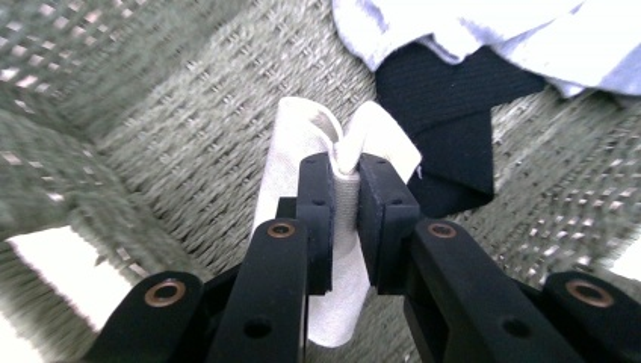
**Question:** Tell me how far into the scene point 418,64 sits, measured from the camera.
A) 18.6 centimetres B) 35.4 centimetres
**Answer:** A

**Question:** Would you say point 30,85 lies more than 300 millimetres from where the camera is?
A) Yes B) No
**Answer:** B

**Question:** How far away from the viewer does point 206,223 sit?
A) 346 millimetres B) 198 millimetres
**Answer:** B

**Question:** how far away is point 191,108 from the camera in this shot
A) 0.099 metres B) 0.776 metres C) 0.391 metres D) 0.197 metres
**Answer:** D

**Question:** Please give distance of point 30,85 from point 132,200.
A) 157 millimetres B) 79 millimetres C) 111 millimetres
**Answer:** B

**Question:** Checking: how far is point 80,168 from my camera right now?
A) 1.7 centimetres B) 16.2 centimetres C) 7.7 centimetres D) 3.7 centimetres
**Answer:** B

